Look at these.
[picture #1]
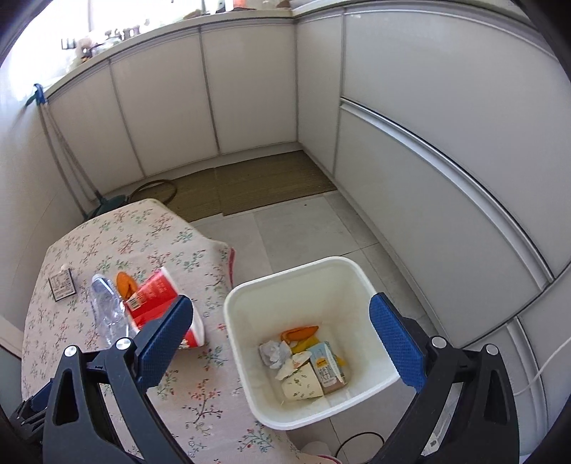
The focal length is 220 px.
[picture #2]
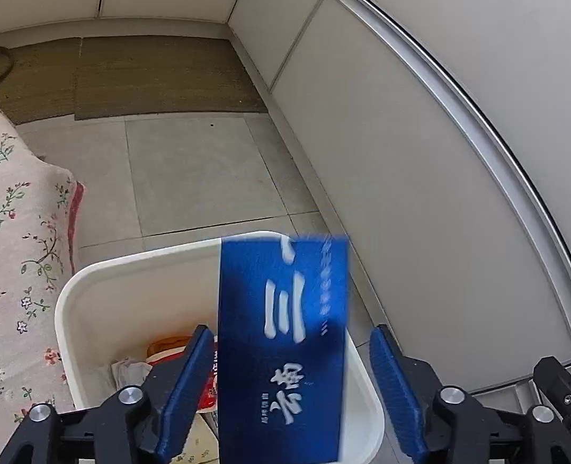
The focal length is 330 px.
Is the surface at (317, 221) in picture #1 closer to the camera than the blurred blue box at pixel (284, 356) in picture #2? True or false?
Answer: false
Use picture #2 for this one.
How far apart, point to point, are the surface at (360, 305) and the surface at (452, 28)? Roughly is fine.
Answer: 516 millimeters
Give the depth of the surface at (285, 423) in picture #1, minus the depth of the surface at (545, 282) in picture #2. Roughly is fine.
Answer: -99 millimeters
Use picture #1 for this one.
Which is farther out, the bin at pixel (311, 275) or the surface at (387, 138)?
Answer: the surface at (387, 138)
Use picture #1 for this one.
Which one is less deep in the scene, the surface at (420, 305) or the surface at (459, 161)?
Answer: the surface at (459, 161)
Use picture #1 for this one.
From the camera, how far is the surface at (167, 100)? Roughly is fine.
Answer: 709 millimeters
